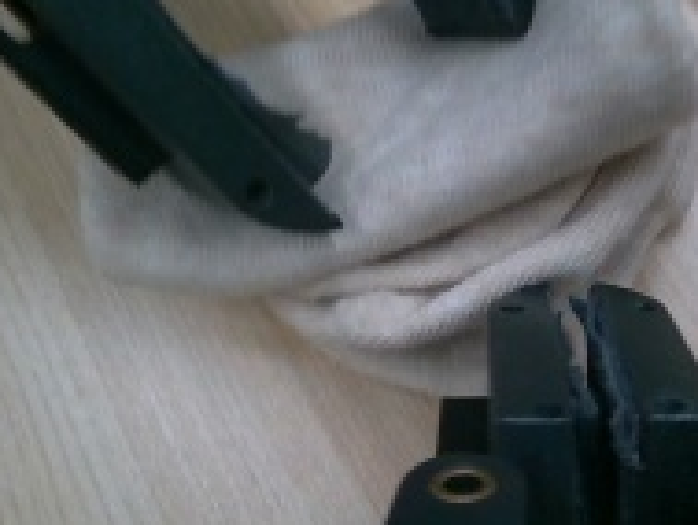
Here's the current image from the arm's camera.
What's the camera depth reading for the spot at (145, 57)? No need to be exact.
9 cm
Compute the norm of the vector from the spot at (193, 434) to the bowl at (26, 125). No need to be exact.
I don't see the bowl anywhere in the frame.
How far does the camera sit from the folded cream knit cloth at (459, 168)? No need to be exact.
9 cm
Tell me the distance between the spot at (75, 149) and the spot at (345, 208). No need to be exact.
7 cm
